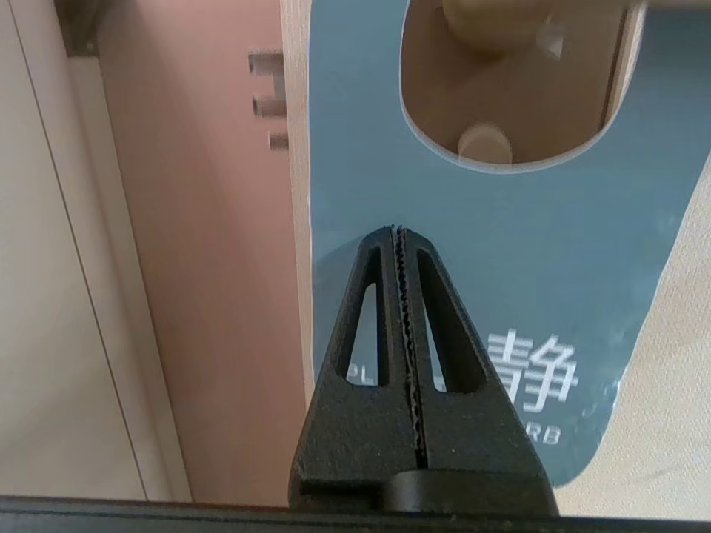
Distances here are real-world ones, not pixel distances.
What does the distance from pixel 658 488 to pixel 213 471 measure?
24.66 inches

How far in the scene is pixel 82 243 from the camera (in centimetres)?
44.0

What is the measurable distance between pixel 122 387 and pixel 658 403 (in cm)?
50.4

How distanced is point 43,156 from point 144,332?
8.79 inches

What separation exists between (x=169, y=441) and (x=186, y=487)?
10.9 centimetres

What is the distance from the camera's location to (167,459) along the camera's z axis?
2.010ft

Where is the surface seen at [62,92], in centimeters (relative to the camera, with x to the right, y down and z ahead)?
(-24.1, -14.4, 38.5)

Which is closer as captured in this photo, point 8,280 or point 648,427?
point 648,427

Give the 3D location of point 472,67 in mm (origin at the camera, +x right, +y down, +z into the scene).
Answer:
(40, -68, 163)

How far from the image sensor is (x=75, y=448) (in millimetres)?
474

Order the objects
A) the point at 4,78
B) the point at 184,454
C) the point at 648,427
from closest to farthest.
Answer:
1. the point at 648,427
2. the point at 4,78
3. the point at 184,454

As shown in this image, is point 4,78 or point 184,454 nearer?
point 4,78

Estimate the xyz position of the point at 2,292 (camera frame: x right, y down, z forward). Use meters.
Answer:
(-0.291, 0.021, 0.384)

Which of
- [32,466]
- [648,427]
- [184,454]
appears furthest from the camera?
[184,454]

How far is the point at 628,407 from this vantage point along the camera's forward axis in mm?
200

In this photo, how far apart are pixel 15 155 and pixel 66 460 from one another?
29.9 centimetres

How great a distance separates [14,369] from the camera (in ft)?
1.334

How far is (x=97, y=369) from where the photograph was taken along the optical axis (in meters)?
0.483

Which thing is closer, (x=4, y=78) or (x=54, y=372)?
(x=4, y=78)

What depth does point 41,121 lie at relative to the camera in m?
0.377

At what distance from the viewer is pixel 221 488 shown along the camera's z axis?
0.701m

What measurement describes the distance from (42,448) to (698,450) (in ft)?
1.677

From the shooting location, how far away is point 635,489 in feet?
0.706
